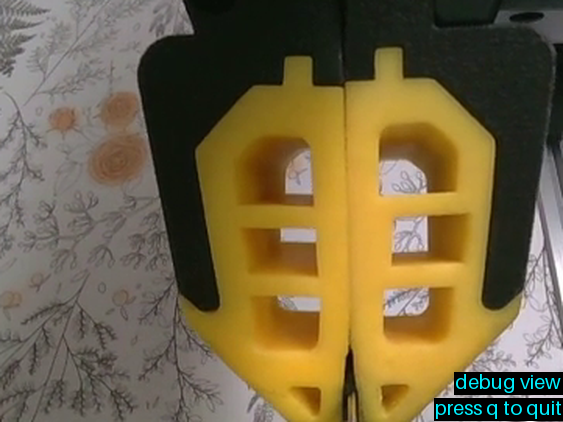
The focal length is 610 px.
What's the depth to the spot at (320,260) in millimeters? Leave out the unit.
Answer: 86
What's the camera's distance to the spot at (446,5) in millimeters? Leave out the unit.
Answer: 74
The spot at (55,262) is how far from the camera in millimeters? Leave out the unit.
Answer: 372
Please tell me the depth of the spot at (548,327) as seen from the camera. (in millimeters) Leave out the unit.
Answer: 300
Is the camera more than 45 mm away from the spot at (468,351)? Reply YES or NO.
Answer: YES
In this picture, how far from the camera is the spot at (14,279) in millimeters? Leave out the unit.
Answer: 371
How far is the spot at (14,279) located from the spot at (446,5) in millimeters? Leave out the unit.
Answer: 352
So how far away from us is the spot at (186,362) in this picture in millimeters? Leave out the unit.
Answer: 326
